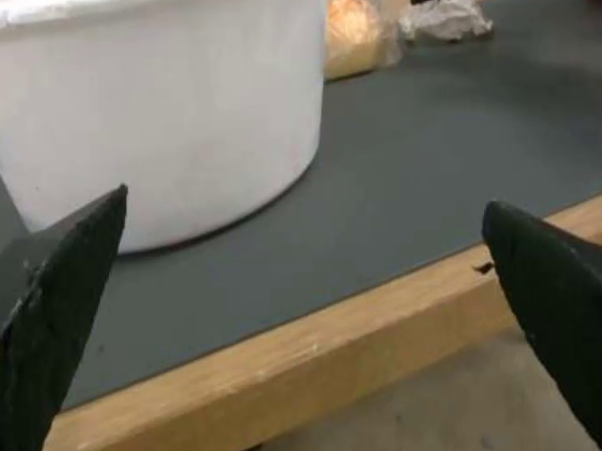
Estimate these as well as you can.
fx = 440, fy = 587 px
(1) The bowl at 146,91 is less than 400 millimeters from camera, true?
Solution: yes
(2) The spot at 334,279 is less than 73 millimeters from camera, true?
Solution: no
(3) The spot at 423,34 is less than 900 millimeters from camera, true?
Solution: yes
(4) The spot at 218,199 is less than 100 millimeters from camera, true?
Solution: no
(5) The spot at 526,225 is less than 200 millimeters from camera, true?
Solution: yes
